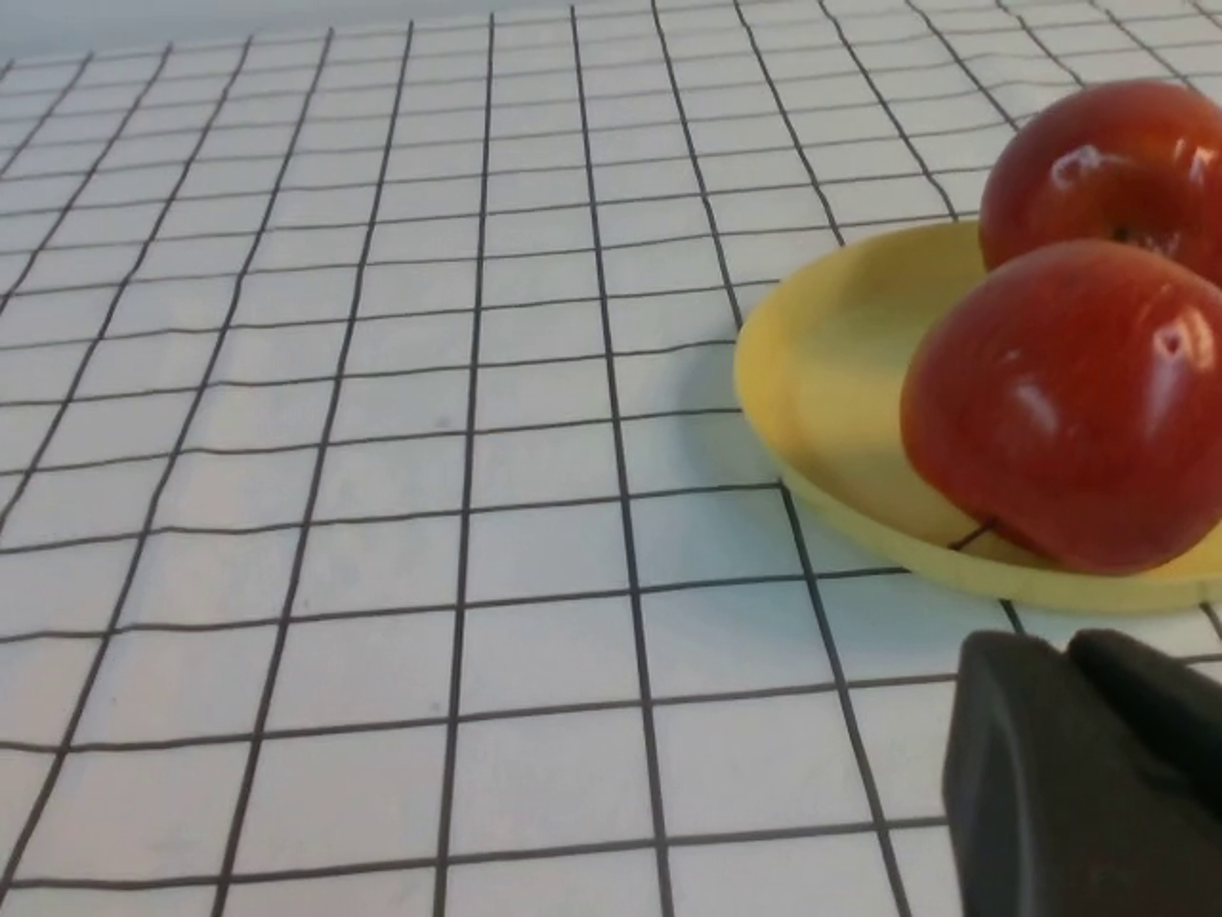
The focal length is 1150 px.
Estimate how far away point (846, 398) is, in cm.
35.9
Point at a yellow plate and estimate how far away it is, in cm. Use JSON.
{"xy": [825, 348], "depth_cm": 38.0}
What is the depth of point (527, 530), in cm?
32.8
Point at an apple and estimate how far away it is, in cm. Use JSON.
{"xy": [1062, 392], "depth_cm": 25.1}
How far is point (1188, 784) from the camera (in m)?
0.08
